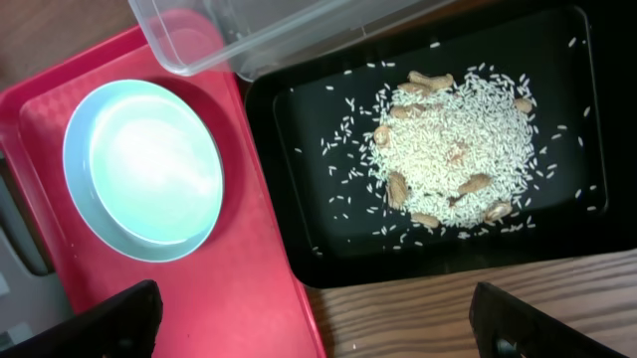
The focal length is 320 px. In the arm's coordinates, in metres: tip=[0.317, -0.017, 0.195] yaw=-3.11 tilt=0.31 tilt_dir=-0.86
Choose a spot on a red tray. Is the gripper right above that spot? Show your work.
Red tray: pixel (237, 313)
Going straight down, the gripper lands at: (361, 175)
Offset right in the picture ≈ -0.131 m
Offset up in the picture ≈ -0.161 m
Picture right, in the arm's axes = (cos(yaw), sin(yaw)) = (cos(-3.11), sin(-3.11)) = (-1.000, -0.032)
Picture up, in the arm's axes = (-sin(yaw), cos(yaw)) = (0.032, -1.000)
Move = offset right × picture right + offset up × picture up = -0.131 × (-1.000, -0.032) + (-0.161) × (0.032, -1.000) = (0.126, 0.165) m
New position = tip + move = (0.317, -0.017) + (0.126, 0.165) = (0.443, 0.148) m
Distance to move = √(0.126² + 0.165²) = 0.208 m
Lined up (within 0.02 m)? 0.208 ≥ 0.02, so no
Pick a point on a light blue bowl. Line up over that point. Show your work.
Light blue bowl: pixel (142, 160)
Going straight down, the gripper lands at: (361, 175)
Offset right in the picture ≈ -0.227 m
Offset up in the picture ≈ 0.006 m
Picture right, in the arm's axes = (cos(yaw), sin(yaw)) = (cos(-3.11), sin(-3.11)) = (-1.000, -0.032)
Picture up, in the arm's axes = (-sin(yaw), cos(yaw)) = (0.032, -1.000)
Move = offset right × picture right + offset up × picture up = -0.227 × (-1.000, -0.032) + 0.006 × (0.032, -1.000) = (0.227, 0.001) m
New position = tip + move = (0.317, -0.017) + (0.227, 0.001) = (0.544, -0.016) m
Distance to move = √(0.227² + 0.001²) = 0.227 m
Lined up already (within 0.02 m)? 0.227 ≥ 0.02, so no
